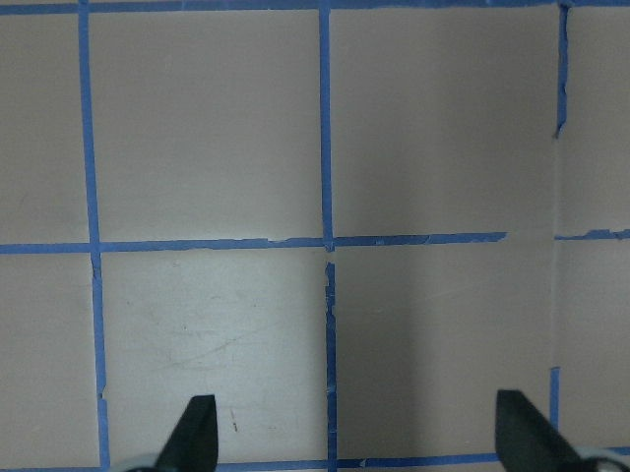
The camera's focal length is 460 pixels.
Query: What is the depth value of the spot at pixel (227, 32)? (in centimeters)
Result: 45.8 cm
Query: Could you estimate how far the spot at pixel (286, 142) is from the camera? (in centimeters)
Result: 46.8 cm
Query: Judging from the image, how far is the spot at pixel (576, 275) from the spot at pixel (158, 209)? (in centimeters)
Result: 44.4 cm
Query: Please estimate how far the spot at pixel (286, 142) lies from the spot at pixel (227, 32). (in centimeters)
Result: 12.3 cm
